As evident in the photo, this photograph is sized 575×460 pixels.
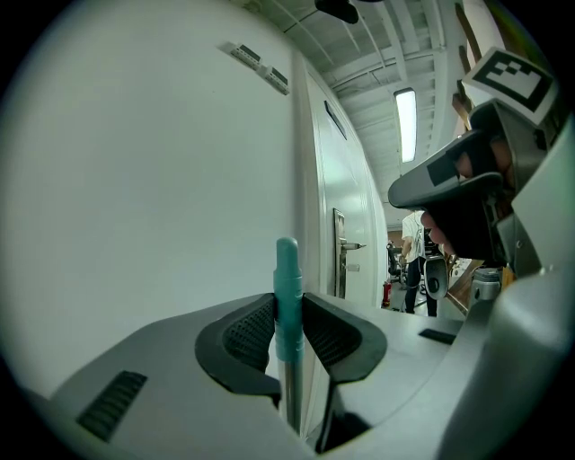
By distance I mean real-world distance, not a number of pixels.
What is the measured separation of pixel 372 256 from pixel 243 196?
3.753 feet

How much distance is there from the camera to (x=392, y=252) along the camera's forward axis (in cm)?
325.0

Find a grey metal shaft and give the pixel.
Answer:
(292, 400)

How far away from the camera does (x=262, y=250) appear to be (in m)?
0.205

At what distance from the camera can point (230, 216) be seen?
16.9 centimetres

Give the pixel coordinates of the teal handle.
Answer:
(286, 297)

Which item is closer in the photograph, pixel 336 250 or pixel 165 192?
pixel 165 192

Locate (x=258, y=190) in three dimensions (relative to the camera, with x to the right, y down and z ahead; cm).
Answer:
(-4.6, -6.4, 20.8)

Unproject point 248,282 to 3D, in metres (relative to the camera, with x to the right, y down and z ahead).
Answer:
(-0.055, 0.074, 0.180)

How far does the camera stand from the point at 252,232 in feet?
0.634

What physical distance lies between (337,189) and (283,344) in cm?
51.2

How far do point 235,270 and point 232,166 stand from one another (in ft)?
0.475

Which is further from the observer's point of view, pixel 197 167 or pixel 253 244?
pixel 253 244

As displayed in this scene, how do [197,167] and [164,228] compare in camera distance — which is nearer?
[164,228]

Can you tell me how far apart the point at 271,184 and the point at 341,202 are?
379 millimetres

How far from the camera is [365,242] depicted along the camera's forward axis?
0.805m

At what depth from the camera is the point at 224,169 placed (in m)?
0.166

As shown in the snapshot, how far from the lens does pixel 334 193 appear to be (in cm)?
46.8

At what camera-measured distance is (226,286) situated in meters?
0.155
